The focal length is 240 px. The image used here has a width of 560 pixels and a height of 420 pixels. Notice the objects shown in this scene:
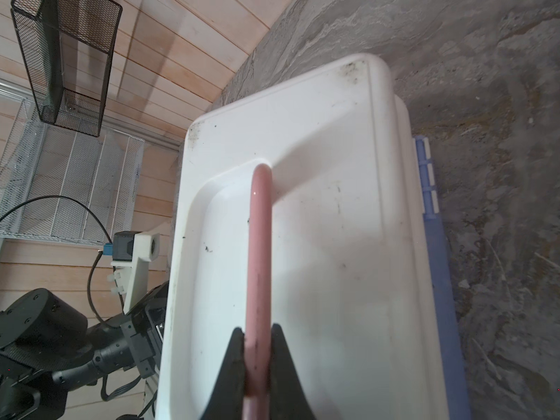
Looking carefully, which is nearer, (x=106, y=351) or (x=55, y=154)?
(x=106, y=351)

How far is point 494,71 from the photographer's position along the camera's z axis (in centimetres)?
19.8

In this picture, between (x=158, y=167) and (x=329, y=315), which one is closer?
(x=329, y=315)

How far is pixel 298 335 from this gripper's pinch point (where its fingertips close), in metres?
0.027

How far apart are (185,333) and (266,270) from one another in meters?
0.086

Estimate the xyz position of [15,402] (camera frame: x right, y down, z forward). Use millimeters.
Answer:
(-272, 187, 210)

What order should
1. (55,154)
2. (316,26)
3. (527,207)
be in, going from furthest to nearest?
(55,154), (316,26), (527,207)

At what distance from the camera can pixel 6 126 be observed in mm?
557

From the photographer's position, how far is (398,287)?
9.7cm

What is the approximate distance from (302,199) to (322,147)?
0.026 m

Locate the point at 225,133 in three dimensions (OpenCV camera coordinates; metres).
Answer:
(-0.037, -0.047, 0.151)

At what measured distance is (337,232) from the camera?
110mm

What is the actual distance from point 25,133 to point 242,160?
30.64 inches

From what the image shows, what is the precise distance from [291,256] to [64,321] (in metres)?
0.266

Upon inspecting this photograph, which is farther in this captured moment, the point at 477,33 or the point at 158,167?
the point at 158,167

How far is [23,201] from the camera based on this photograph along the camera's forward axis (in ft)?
1.705

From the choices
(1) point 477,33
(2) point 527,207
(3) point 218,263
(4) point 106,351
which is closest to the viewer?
(3) point 218,263

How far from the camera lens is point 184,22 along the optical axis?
48.2cm

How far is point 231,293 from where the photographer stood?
0.128 meters

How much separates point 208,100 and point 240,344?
0.741 m

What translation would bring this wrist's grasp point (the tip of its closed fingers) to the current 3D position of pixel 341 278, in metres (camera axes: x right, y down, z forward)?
(0.039, -0.021, 0.013)

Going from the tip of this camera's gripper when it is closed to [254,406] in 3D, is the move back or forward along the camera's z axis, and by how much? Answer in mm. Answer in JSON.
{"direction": "back", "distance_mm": 24}

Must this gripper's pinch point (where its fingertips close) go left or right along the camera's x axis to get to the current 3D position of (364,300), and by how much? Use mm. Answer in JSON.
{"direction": "right", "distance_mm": 47}

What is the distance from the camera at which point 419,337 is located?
0.306 feet

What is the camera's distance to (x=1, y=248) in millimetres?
522

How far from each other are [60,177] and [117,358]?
591 millimetres

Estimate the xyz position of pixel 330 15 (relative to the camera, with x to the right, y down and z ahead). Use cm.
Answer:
(7.0, -25.8, 34.1)
